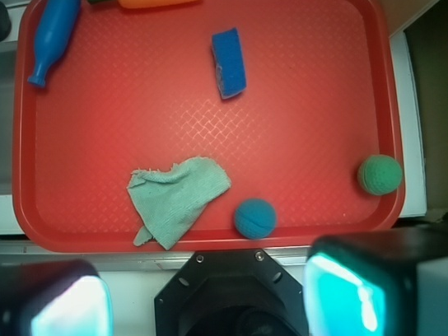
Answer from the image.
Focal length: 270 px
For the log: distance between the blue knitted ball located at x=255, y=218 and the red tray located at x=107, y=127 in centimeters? 18.2 cm.
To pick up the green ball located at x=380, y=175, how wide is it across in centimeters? 4.4 cm.
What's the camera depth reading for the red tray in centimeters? 28.8 cm.
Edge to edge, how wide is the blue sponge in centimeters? 2.9 cm.
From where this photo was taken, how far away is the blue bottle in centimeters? 27.0 cm.
